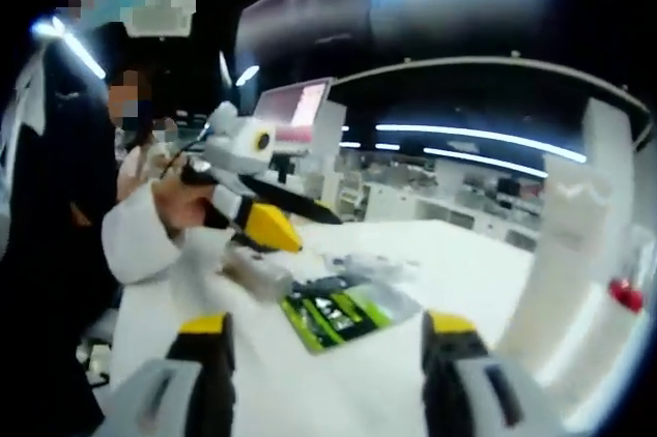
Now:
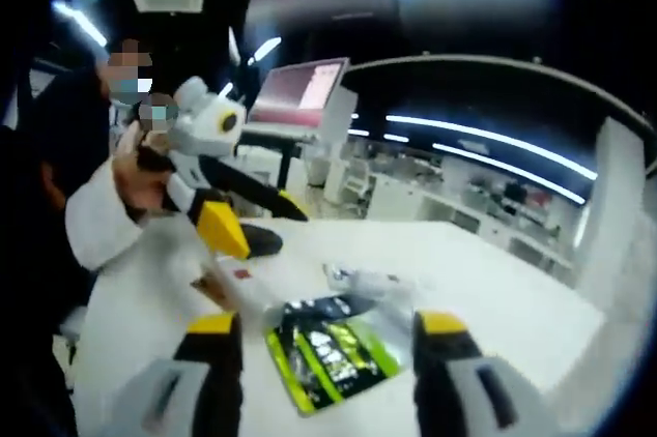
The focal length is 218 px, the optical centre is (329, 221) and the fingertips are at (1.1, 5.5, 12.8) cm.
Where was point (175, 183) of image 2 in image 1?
[220, 193]
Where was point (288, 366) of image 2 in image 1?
[299, 320]
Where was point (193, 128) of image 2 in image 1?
[231, 148]
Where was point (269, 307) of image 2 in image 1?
[281, 284]
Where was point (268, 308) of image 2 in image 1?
[281, 285]
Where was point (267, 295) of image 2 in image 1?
[279, 277]
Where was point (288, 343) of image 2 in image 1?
[298, 305]
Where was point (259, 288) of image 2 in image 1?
[273, 273]
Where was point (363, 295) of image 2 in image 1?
[357, 274]
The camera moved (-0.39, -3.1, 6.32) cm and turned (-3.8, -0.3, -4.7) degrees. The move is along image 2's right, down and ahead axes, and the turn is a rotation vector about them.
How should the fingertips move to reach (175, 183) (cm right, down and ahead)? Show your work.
In image 1: (220, 193)
Lens distortion: too large to triangulate
Depth ≈ 14.7 cm
Right of the camera ≈ -12.8 cm
Down from the camera ≈ -3.2 cm
Offset = (right, down, depth) - fingertips = (-12.8, -3.2, 14.7) - (1.1, 5.5, 12.8) = (-13.9, -8.7, 1.9) cm
Between the fingers? no
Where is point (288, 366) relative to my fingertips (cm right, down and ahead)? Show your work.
In image 1: (299, 320)
Lens distortion: too large to triangulate
Depth ≈ 13.9 cm
Right of the camera ≈ -3.1 cm
Down from the camera ≈ 11.2 cm
Offset = (right, down, depth) - fingertips = (-3.1, 11.2, 13.9) - (1.1, 5.5, 12.8) = (-4.2, 5.7, 1.1) cm
Between the fingers? no
